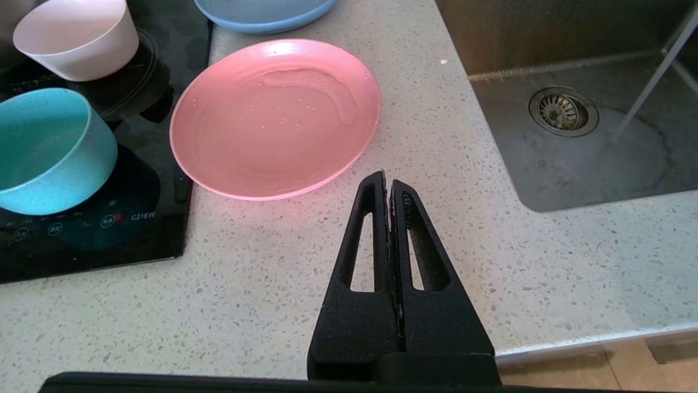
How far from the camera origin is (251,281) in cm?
28.3

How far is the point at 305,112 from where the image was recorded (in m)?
0.368

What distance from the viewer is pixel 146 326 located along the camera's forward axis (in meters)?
0.274

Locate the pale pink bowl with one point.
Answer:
[76, 37]

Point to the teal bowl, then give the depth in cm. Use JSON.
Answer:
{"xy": [49, 150], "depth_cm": 35.9}

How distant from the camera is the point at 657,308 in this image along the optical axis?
0.246 metres

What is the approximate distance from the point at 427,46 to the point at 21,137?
1.405 feet

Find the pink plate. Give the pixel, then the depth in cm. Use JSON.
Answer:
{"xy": [275, 118], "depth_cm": 37.0}

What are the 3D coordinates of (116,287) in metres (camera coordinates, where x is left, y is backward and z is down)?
(0.194, -0.291, 0.074)

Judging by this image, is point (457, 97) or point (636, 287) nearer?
point (636, 287)

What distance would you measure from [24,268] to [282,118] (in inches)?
10.37

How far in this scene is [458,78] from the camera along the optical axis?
1.204 ft

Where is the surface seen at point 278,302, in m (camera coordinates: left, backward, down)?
(0.055, -0.273, 0.080)

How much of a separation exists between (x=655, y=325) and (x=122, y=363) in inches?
15.09

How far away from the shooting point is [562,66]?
0.657m

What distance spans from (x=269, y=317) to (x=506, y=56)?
62.2 centimetres

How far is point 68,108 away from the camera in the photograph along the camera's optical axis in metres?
0.346

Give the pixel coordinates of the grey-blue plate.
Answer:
(262, 11)

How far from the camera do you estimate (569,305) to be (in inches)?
9.92
